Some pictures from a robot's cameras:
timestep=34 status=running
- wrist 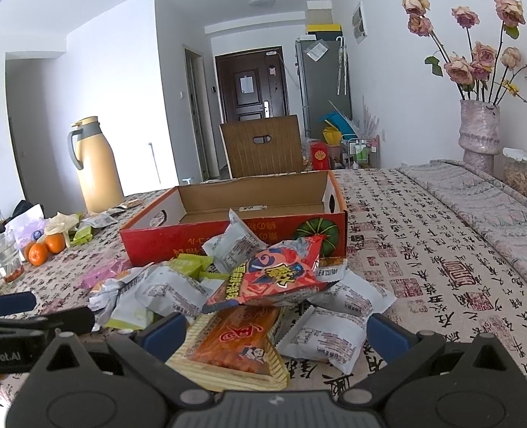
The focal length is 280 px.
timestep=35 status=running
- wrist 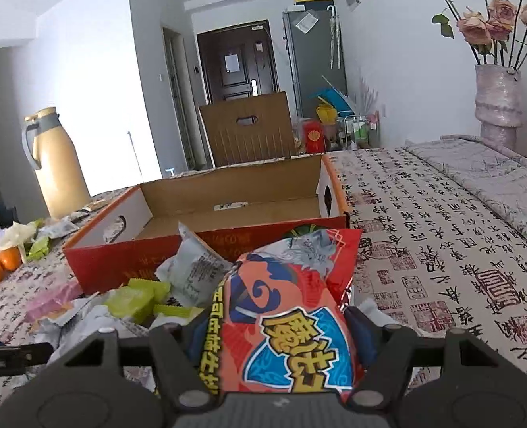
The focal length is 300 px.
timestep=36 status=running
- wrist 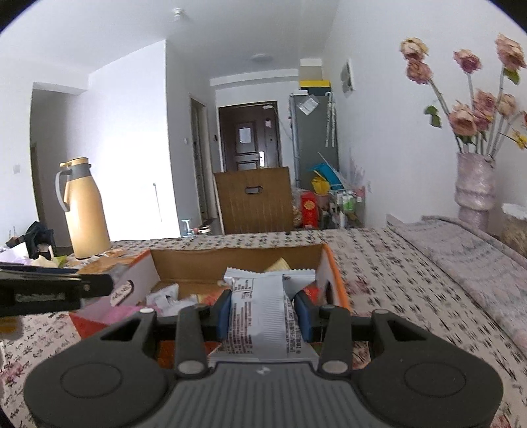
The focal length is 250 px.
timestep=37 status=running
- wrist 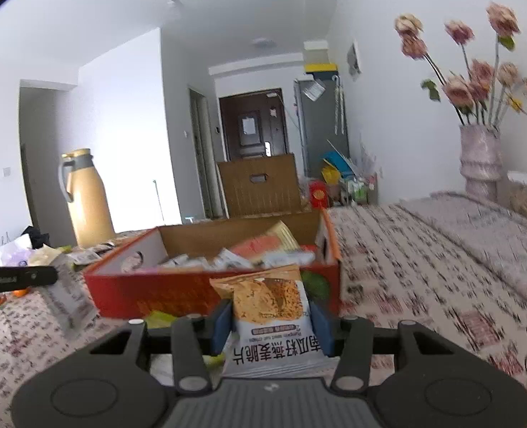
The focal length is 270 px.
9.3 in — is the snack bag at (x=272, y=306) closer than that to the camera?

yes

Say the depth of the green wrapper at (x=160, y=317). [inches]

~10.5 in

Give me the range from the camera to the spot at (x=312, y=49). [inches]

~131.3 in

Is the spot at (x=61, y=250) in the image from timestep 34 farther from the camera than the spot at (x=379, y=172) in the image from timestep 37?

no

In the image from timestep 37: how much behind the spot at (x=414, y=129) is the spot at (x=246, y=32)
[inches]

~74.1 in

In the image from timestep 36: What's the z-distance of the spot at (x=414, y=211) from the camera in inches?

~43.1 in

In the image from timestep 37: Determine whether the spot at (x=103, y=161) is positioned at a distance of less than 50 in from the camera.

no

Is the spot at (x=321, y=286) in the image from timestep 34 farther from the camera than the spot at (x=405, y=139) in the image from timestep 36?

no

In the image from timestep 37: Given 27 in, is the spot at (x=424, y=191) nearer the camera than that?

no

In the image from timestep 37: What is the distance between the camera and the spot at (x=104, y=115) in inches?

~107.1 in

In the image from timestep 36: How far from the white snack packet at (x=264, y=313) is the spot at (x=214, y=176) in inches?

~45.9 in

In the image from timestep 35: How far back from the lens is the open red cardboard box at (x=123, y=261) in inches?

~11.4 in

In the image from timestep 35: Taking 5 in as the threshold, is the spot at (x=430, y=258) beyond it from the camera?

yes

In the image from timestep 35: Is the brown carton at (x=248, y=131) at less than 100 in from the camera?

yes

